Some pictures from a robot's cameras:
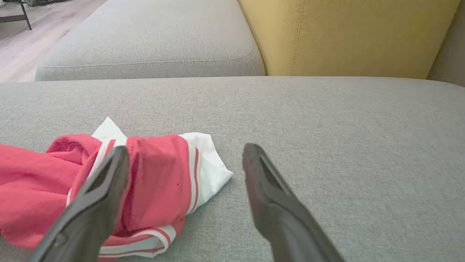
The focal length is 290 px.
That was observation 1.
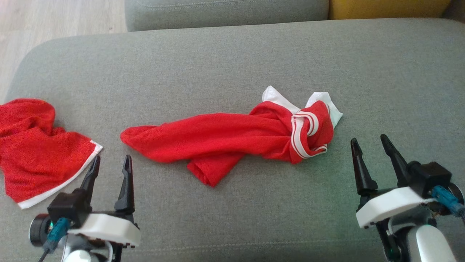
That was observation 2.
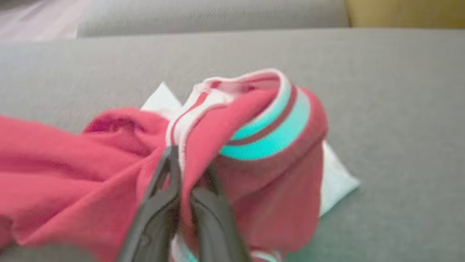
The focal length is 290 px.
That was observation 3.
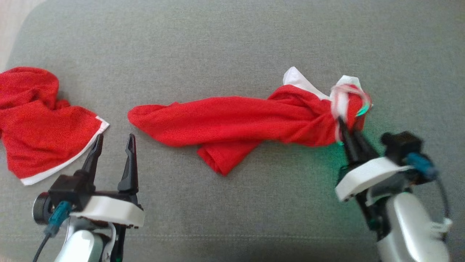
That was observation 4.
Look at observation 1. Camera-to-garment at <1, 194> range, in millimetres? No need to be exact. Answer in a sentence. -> In camera coordinates, the garment at <1, 194> has a depth of 190 millimeters.
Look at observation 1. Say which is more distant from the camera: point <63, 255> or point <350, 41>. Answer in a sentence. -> Of point <63, 255> and point <350, 41>, the one with the larger depth is point <350, 41>.
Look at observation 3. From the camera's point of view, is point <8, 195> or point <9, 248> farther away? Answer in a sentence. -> Measured from the camera, the farther of point <9, 248> and point <8, 195> is point <9, 248>.
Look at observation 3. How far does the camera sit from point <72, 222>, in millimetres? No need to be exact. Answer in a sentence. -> Along the camera's viewing axis, point <72, 222> is 118 millimeters out.
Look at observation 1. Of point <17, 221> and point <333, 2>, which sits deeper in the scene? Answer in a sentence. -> Comparing how far point <17, 221> and point <333, 2> are from the camera, the farther is point <333, 2>.
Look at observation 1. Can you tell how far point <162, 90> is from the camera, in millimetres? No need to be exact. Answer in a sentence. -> The z-distance from the camera to point <162, 90> is 420 millimeters.
